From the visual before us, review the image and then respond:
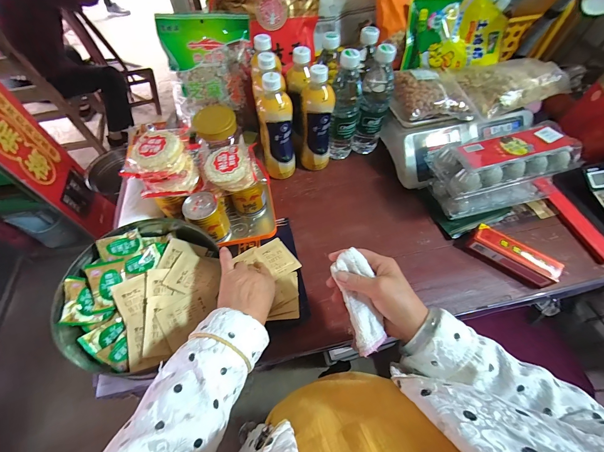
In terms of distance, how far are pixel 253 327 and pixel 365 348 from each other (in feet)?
0.413

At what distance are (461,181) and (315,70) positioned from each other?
0.960ft

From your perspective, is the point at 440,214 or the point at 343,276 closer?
the point at 343,276

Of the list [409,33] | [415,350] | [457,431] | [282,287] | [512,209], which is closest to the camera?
[457,431]

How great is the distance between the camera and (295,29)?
21.70 inches

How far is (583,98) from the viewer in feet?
1.578

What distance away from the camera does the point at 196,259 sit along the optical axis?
43.9 cm

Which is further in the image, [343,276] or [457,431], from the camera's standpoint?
[343,276]

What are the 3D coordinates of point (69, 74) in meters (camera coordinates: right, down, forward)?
(-1.109, -0.720, 1.295)

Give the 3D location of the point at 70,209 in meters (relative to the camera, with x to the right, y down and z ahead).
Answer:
(-0.962, -0.068, 1.127)

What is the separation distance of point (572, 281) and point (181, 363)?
0.566 metres

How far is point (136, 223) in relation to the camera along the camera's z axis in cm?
43.1

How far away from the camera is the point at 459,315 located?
1.440ft

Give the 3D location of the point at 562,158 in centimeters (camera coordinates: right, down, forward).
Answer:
(40.4, -10.5, 42.1)

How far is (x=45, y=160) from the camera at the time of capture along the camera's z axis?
1011mm

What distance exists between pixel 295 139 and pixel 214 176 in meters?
0.234

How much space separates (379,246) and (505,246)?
0.195 m

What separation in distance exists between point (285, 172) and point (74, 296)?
394 millimetres

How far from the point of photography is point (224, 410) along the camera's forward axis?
10.72 inches

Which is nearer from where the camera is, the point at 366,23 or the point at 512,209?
the point at 512,209

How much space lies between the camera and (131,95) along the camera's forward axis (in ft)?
5.729

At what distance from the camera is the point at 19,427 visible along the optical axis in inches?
40.55

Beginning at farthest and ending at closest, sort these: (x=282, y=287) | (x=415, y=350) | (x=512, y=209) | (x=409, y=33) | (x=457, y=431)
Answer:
(x=409, y=33)
(x=512, y=209)
(x=282, y=287)
(x=415, y=350)
(x=457, y=431)
